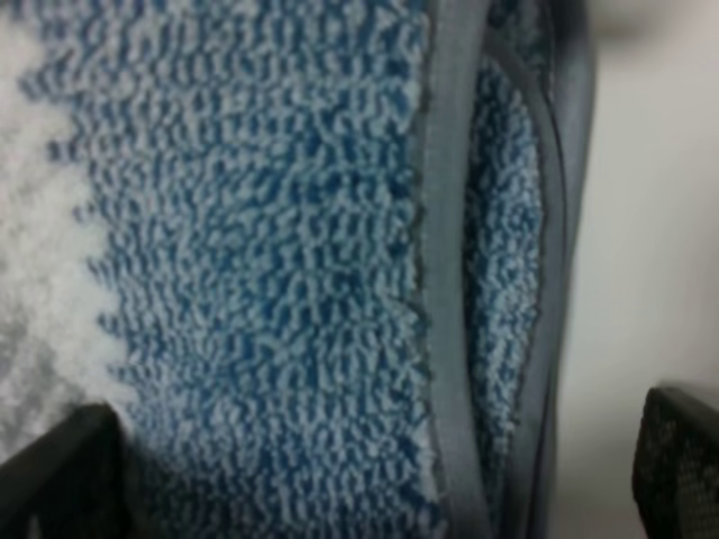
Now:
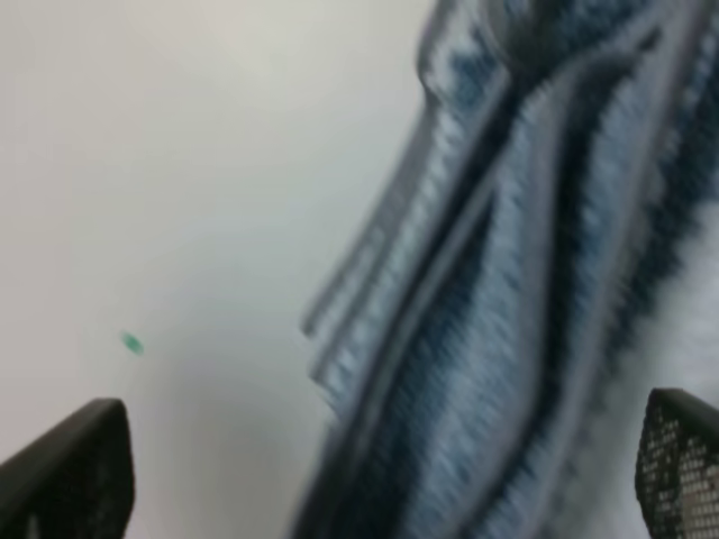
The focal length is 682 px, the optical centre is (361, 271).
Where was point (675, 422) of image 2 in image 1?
on the gripper
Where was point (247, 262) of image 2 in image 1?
out of view
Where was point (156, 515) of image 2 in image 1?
out of view
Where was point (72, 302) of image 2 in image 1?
out of view
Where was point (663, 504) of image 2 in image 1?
on the gripper
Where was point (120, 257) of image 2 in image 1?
out of view
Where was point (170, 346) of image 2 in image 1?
out of view
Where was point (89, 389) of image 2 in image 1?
out of view
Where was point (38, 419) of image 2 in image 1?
out of view
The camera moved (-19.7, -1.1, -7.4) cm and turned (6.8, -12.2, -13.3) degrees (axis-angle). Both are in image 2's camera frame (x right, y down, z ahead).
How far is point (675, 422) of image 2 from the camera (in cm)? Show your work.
Match in image 1: it moves with the camera, so can't triangulate
Depth: about 10.4 cm
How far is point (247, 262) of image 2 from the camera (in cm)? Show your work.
Match in image 1: out of view, so can't triangulate
Depth: about 23.5 cm
